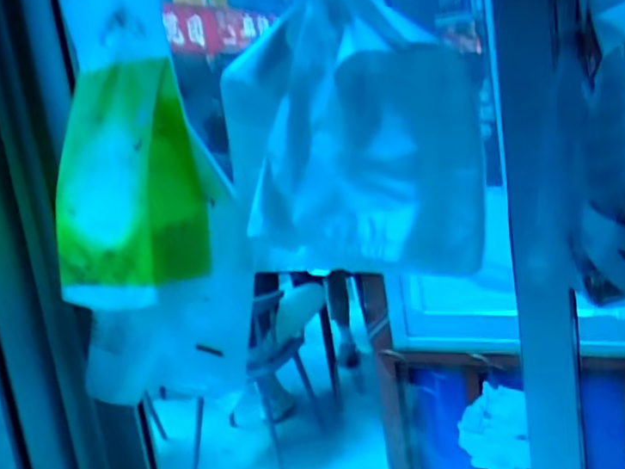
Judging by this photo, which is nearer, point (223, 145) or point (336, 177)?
point (336, 177)

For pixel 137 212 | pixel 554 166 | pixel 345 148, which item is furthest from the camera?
pixel 137 212

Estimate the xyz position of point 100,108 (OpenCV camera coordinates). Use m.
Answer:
(-0.210, -0.125, 0.668)

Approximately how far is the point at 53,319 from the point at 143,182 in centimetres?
25.0

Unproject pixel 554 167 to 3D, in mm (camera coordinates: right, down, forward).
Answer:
(187, -52, 499)

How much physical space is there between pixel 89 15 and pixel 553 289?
526mm

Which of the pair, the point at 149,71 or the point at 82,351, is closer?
the point at 149,71

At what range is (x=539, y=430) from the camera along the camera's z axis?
0.599 m

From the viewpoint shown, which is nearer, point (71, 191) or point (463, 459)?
point (71, 191)

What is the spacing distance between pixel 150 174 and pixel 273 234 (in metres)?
0.141

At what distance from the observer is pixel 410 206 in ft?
1.709

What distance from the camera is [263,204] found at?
22.41 inches

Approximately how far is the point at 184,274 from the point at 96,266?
0.273 feet

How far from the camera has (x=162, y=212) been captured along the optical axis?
62.5 centimetres

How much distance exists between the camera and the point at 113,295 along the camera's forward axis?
643 mm

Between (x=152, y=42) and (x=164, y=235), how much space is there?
19.5cm

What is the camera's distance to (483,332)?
60.62 inches

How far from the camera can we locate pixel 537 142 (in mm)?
480

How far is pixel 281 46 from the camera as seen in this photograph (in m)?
0.572

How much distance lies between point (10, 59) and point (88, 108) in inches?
4.52

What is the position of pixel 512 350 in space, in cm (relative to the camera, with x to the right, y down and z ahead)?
(47.7, 27.7, 154.7)

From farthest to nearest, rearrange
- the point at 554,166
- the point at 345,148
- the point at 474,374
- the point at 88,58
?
the point at 474,374, the point at 88,58, the point at 345,148, the point at 554,166

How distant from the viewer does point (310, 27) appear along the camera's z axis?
550 millimetres
